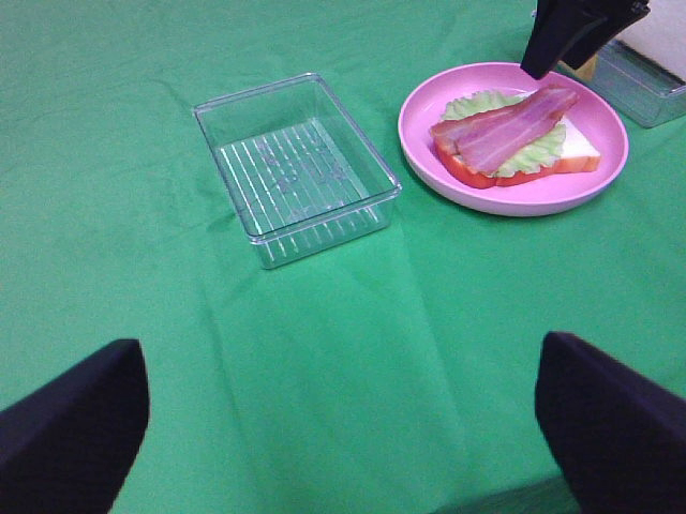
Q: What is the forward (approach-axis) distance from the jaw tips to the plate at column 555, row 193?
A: Roughly 35.6 centimetres
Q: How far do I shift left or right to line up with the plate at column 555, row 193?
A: Right by 19.9 centimetres
